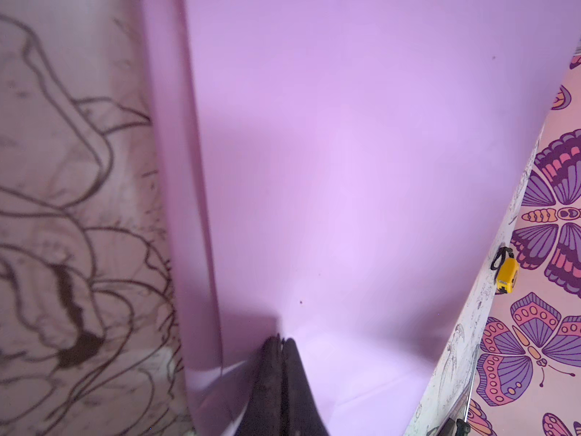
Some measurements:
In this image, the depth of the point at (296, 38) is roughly 60 millimetres.
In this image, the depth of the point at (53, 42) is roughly 41 millimetres.
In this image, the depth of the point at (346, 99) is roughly 73 millimetres.
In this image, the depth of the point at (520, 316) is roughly 579 millimetres.
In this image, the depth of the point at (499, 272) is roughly 505 millimetres.
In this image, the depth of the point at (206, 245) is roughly 67 millimetres.
